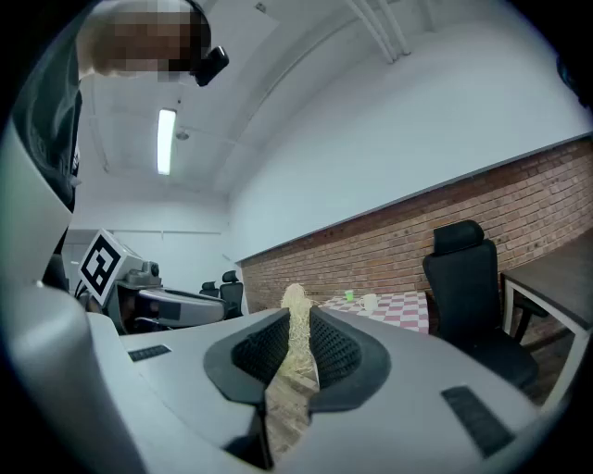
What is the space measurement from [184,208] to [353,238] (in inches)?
136.12

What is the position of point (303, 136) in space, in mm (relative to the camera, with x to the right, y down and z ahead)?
(61, -1298, 1551)

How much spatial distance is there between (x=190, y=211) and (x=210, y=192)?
0.742 meters

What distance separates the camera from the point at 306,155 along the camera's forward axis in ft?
4.989

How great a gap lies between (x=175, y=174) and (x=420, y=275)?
4.212 meters

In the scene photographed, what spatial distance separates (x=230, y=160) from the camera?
240.4 cm

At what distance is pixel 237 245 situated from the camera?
286.2 cm

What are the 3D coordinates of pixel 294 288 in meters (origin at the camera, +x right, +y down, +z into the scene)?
(-0.004, 0.042, 0.115)

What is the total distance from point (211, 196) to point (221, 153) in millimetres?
1323

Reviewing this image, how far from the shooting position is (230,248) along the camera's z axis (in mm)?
3154

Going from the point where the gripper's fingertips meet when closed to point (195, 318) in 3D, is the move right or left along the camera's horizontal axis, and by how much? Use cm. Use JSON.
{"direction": "left", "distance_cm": 10.9}

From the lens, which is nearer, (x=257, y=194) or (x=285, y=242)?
(x=285, y=242)

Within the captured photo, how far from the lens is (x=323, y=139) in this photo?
1.339 metres

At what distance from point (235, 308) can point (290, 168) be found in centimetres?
208.5

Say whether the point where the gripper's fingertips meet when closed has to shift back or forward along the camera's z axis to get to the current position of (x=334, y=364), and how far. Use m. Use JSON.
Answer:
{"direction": "back", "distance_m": 0.039}

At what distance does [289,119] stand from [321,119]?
27.23 inches

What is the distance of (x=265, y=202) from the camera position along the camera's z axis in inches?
82.72

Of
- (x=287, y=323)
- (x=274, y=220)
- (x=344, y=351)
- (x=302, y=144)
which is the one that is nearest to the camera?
(x=344, y=351)

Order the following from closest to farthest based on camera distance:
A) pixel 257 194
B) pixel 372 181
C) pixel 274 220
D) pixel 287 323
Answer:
1. pixel 287 323
2. pixel 372 181
3. pixel 274 220
4. pixel 257 194

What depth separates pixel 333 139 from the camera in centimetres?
126.0

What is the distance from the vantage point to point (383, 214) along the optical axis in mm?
1082

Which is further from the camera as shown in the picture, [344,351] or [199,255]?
[199,255]

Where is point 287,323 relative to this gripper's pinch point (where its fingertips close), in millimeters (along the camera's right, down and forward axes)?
(-2, 14, -5)

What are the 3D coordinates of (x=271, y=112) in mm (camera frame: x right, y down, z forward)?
(-403, -1848, 1622)

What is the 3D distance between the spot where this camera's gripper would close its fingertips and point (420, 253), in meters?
1.207

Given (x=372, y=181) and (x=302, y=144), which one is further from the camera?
(x=302, y=144)

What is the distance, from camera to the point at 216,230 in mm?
3027
